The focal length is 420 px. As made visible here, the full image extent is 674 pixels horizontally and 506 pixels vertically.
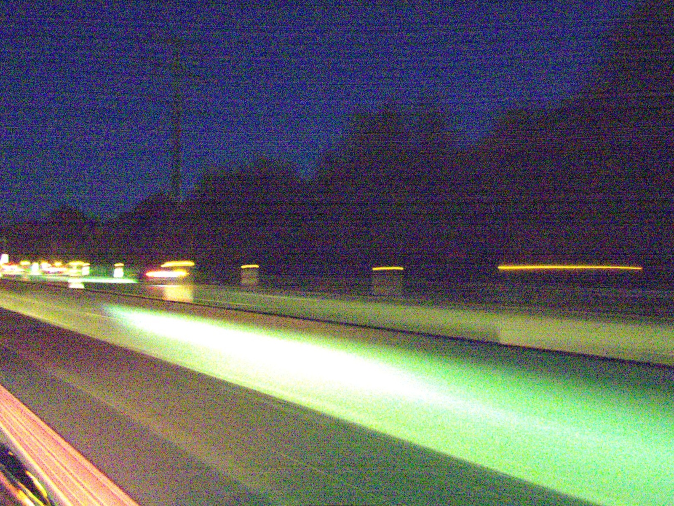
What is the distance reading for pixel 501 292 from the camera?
2033 cm

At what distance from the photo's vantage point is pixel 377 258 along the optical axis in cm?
3002

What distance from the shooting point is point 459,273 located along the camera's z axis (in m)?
27.1

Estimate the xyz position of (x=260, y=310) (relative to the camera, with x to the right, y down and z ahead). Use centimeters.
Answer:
(-245, 178, 1344)

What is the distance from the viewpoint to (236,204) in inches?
1778

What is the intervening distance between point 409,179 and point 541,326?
2413 cm

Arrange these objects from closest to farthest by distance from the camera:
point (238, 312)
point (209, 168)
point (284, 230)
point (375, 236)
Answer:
point (238, 312), point (375, 236), point (284, 230), point (209, 168)

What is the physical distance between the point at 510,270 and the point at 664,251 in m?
7.85

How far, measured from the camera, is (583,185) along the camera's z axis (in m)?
25.1

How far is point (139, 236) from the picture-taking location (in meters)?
67.3

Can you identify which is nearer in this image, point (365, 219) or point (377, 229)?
point (377, 229)

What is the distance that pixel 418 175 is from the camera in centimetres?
3221

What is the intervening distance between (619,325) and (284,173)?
45151 mm

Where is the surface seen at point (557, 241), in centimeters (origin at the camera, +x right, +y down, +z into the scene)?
(1192, -61, 2260)

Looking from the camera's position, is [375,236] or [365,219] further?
[365,219]

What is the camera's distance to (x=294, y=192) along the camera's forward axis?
3997 centimetres

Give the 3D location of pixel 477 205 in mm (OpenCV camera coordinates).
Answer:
(9160, -3016, 27368)

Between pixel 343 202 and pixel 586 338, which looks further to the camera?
pixel 343 202

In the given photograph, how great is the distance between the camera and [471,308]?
1519cm

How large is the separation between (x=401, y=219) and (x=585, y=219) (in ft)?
41.7

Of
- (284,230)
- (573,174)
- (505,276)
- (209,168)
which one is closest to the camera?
(505,276)

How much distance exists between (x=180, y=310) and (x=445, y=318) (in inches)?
337

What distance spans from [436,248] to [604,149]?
35.5ft
